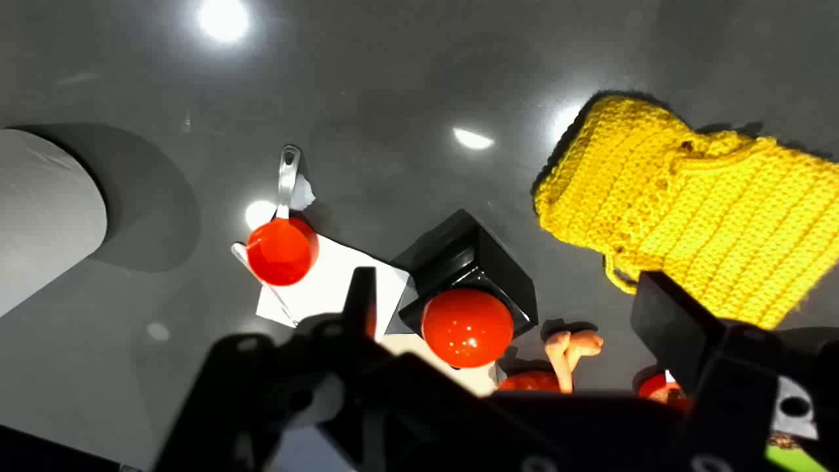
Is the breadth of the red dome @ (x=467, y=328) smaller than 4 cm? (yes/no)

No.

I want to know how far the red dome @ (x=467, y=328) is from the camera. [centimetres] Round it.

43 cm from the camera.

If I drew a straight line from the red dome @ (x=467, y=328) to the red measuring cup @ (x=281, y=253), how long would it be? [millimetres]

approx 224 mm

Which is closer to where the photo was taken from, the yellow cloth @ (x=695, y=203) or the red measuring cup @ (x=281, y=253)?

The yellow cloth, it seems.

